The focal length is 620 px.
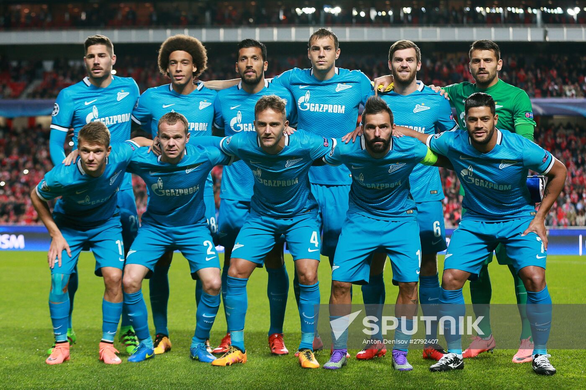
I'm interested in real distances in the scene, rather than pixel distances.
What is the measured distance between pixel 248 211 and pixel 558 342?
3065 mm

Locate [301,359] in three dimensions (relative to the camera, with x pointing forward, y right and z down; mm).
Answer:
(4848, 67, 1283)

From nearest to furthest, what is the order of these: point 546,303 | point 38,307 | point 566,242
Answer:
point 546,303, point 38,307, point 566,242

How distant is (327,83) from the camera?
560cm

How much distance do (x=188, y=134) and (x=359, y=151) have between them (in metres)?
1.43

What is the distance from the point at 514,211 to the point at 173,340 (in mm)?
3433

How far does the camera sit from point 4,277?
11938mm

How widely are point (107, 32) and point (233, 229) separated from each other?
21.9 m

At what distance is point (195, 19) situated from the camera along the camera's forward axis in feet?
88.3

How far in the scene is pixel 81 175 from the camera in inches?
196

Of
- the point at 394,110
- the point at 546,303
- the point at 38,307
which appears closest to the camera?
the point at 546,303

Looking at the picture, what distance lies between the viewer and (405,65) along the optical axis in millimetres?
5305

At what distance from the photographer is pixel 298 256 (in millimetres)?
4977

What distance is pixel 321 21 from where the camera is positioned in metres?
26.0

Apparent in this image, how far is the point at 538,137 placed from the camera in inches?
955

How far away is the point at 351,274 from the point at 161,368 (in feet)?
5.39

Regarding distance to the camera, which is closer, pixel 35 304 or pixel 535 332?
pixel 535 332

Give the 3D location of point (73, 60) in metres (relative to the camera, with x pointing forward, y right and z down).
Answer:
(28.33, -9.99, -6.14)

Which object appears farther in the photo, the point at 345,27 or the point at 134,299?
the point at 345,27

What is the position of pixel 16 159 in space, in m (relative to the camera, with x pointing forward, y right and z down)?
(24.52, -10.92, -1.39)

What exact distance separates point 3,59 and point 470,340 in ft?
91.7

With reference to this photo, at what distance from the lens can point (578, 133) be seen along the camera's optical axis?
24141 mm

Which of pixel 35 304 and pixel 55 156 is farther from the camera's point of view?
pixel 35 304
